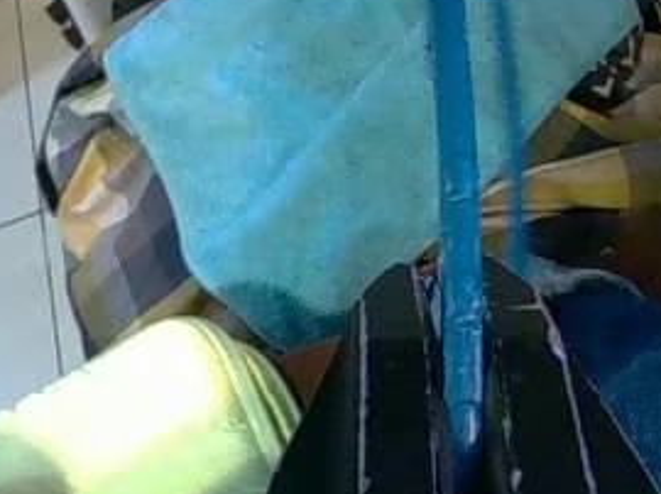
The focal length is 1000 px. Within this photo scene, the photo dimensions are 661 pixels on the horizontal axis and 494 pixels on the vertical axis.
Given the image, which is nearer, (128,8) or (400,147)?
(400,147)

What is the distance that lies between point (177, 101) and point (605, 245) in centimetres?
22.5

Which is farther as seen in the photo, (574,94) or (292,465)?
(574,94)

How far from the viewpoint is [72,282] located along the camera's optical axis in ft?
2.011

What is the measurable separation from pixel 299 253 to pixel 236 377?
85 mm

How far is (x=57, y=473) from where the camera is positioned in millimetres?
404

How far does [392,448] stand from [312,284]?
0.382m

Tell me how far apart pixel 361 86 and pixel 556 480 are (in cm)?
41.4

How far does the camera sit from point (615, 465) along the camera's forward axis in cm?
7.6

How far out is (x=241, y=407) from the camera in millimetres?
389

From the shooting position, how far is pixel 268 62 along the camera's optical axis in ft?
1.649

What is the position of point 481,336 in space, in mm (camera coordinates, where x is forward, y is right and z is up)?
(86, 13, -7)

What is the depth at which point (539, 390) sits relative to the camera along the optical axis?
0.268 ft

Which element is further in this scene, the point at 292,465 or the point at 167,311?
the point at 167,311

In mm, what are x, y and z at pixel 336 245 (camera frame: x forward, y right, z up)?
(456, 3, 1)

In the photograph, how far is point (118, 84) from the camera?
521 millimetres

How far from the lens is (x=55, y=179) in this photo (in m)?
0.656
